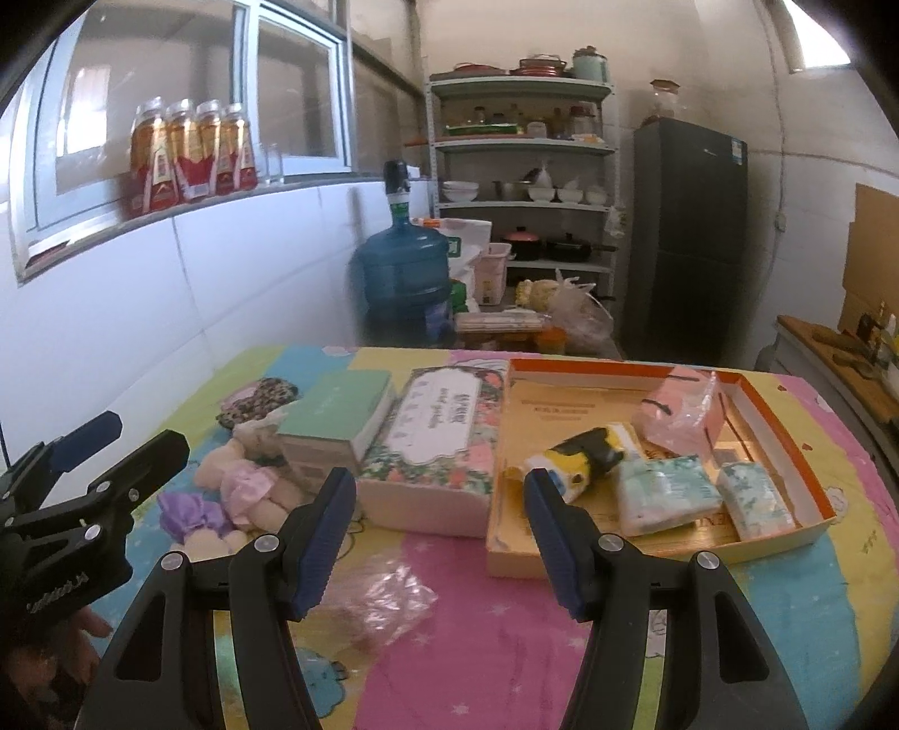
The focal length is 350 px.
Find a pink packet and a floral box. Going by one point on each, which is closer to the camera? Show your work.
Pink packet: at (680, 413), depth ≈ 24.5 cm
Floral box: at (436, 438), depth ≈ 22.2 cm
Depths: 22.2 < 24.5
Closer: floral box
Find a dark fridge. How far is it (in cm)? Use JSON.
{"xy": [689, 236], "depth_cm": 130.1}
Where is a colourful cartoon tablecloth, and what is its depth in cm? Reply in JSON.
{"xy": [562, 646], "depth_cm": 14.4}
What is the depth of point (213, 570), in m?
0.063
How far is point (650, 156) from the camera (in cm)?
127.7
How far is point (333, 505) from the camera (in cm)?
9.6
